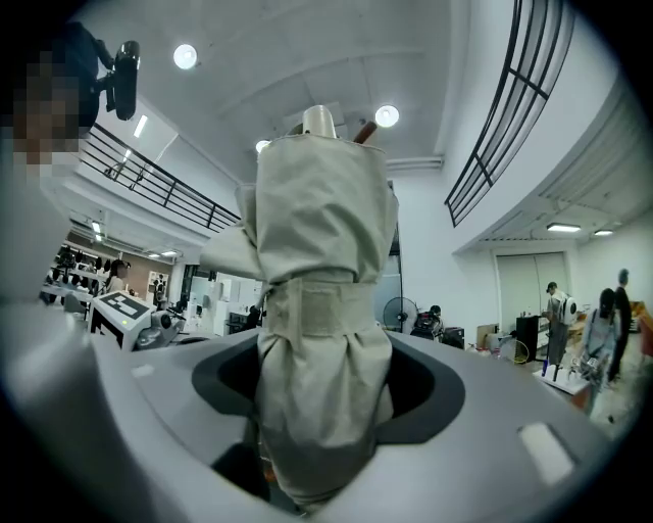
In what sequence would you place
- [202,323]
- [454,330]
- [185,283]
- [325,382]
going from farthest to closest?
1. [185,283]
2. [202,323]
3. [454,330]
4. [325,382]

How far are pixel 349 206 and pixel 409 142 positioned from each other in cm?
472.2

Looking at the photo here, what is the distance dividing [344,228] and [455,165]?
4.050 metres

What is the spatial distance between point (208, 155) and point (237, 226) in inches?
207.04

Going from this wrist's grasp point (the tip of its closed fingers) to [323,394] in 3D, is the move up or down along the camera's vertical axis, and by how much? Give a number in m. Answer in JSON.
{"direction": "down", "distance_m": 0.027}

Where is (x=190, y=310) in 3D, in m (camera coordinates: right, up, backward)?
(-4.415, -1.715, -3.901)

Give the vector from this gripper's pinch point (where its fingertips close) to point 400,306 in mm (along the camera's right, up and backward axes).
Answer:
(1592, -1012, -2926)

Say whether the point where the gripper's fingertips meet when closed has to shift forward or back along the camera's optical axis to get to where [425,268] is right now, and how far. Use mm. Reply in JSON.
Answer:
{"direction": "forward", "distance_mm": 2843}

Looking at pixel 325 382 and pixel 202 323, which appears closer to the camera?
pixel 325 382

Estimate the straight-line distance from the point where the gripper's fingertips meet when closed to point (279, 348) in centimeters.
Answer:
3.4

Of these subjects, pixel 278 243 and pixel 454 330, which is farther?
pixel 454 330

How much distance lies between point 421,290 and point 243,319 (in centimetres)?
438.2

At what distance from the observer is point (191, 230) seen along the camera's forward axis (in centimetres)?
294.2

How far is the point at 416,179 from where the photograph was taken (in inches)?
133.70

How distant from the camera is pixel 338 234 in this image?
0.087 metres

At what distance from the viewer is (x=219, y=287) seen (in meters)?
3.875

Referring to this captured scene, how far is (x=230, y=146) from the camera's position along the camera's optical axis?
346.1 cm

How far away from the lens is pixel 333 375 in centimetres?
7.5

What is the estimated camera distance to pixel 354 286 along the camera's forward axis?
0.090 m

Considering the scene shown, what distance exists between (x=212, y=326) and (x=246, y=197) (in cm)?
527.3

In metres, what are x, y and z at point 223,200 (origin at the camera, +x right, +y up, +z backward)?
(-3.086, 1.703, -4.006)

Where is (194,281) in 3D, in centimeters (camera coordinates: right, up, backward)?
(-546.8, -100.5, -521.1)

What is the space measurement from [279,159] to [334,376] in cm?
13.7

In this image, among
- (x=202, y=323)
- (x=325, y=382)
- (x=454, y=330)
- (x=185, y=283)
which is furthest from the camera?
(x=185, y=283)

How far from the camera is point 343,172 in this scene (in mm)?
90

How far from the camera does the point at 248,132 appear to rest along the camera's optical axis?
10.632 ft

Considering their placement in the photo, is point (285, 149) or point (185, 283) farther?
point (185, 283)
